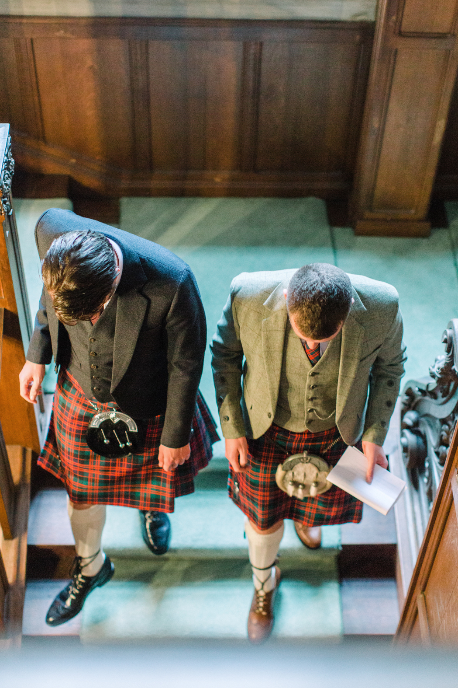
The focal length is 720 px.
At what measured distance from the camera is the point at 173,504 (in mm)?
2506

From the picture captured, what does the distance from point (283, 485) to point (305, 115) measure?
2428mm

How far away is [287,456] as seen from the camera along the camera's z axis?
2384 millimetres

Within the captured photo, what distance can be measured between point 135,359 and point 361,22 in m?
2.54

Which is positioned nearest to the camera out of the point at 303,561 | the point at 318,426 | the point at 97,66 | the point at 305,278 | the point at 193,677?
the point at 193,677

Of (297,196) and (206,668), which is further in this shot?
(297,196)

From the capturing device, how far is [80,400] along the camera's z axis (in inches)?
91.4

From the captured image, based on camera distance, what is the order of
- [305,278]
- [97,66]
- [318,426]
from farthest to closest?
[97,66], [318,426], [305,278]

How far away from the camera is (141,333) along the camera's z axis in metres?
2.04

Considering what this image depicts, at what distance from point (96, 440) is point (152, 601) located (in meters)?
1.01

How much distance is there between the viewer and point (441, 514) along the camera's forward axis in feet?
6.97

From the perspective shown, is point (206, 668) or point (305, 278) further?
point (305, 278)

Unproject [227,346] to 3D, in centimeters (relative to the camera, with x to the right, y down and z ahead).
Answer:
(0, 1, 221)

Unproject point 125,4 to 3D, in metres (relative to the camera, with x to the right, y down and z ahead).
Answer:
(-0.53, -1.71, 3.67)

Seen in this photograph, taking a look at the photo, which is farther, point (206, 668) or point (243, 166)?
point (243, 166)

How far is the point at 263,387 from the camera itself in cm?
220

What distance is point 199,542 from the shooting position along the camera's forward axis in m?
3.03

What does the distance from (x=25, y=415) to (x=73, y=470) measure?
44cm

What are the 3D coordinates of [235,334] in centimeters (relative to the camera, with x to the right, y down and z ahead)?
(2, -3, 219)

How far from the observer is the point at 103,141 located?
412cm

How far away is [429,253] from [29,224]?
2227mm

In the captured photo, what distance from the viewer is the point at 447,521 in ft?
6.87

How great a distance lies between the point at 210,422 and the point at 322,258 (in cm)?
167
